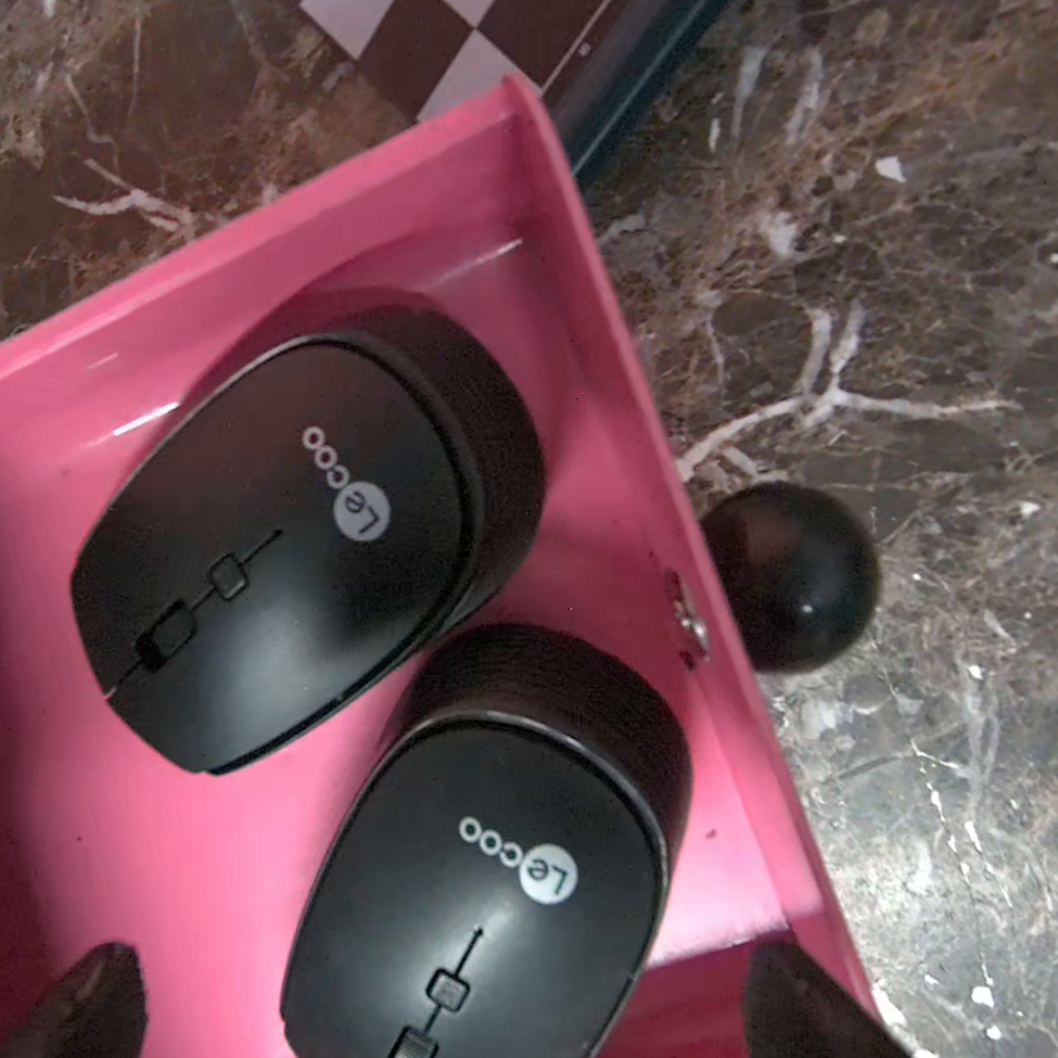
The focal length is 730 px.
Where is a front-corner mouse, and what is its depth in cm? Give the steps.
Pixel: (485, 903)
Endpoints: (345, 821), (642, 965)
Apparent span = √((642 − 345)² + (965 − 821)²) = 330 px
Real span ≈ 5.5 cm
Depth = focal length × real span ÷ apparent span = 730 × 5.5 ÷ 330 = 12.2 cm
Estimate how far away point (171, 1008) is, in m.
0.162
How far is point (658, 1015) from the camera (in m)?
0.147
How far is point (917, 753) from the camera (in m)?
0.219
